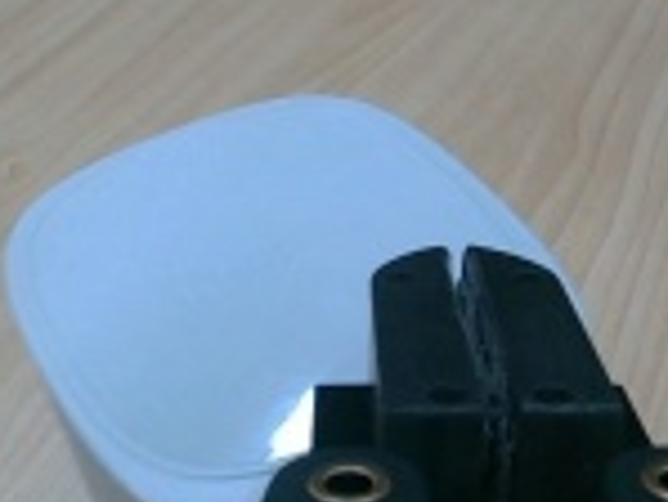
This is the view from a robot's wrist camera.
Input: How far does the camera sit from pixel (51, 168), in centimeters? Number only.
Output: 35.6
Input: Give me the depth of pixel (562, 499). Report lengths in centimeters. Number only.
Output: 8.3
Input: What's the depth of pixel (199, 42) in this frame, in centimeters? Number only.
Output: 41.4
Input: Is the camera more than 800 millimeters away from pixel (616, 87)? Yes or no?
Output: no
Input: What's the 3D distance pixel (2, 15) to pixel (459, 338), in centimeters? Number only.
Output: 38.9
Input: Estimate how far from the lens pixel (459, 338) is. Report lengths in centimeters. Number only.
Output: 9.7
